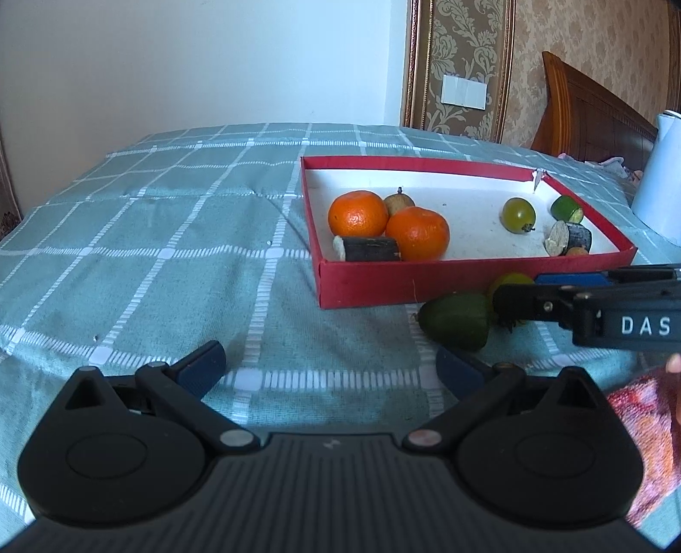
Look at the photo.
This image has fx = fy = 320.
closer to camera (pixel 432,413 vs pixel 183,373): Pixel 183,373.
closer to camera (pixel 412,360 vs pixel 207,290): Pixel 412,360.
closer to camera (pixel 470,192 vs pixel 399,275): Pixel 399,275.
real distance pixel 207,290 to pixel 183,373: 102 millimeters.
